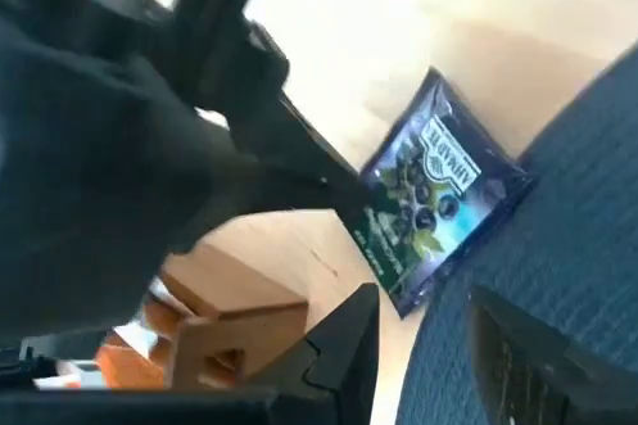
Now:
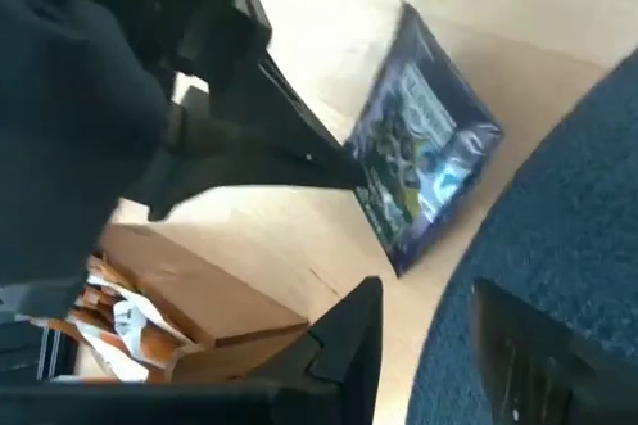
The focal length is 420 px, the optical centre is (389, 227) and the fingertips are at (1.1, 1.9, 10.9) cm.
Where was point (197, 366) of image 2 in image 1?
[200, 337]
